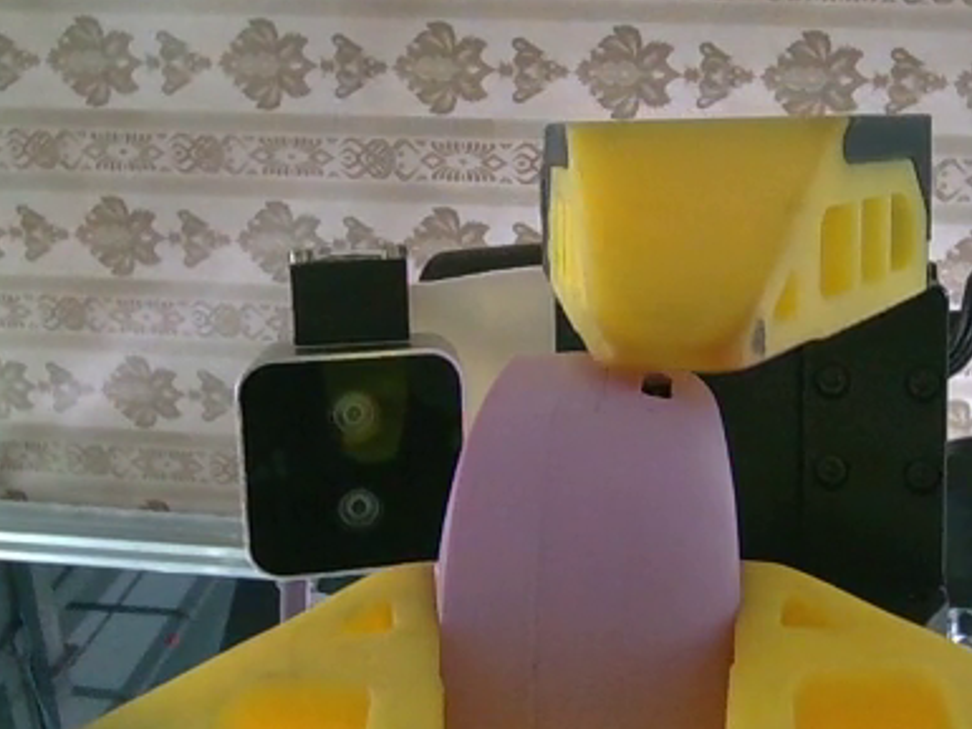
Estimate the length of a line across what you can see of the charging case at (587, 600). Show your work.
True span ≈ 2.7 cm
Edges: (438, 600), (740, 600)
Span in pixels = 740 - 438 = 302 px
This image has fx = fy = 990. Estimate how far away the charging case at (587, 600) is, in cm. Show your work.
Depth = focal length * true span / span in pixels = 990 * 2.7 / 302 = 8.9 cm
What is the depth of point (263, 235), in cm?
78.8
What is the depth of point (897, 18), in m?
0.690
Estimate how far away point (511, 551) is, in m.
0.089
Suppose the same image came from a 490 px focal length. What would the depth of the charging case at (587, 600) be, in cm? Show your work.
Depth = focal length * true span / span in pixels = 490 * 2.7 / 302 = 4.4 cm
